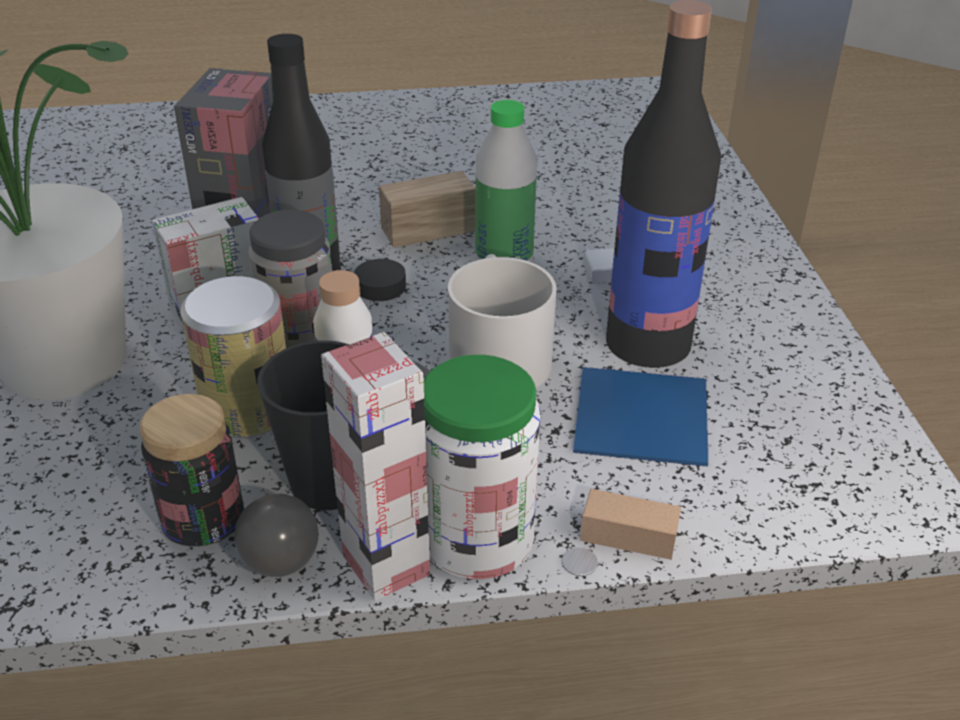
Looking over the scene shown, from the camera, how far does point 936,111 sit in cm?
292.2

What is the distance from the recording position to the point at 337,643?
154.9cm

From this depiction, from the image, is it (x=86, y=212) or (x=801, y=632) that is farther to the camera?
(x=801, y=632)

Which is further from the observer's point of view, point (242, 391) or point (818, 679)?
point (818, 679)

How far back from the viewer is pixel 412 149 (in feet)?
4.113

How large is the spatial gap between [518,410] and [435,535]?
119mm

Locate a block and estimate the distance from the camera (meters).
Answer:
(427, 208), 1.074 meters

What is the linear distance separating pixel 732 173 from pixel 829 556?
0.563 metres

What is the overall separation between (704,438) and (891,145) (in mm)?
2178

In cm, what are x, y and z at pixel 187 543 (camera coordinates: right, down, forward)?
(-20.6, 12.9, 76.6)

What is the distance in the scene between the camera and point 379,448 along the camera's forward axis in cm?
65.8

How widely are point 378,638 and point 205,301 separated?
85.9 centimetres

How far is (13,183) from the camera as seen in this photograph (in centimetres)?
83.1

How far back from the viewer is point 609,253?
1.051 meters

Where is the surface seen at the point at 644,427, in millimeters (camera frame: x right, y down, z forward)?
(132, 54, 872)

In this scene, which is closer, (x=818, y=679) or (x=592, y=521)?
(x=592, y=521)

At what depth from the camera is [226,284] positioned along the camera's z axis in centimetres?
84.0

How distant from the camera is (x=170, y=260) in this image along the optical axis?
92.1cm

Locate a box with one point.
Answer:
[379, 462]
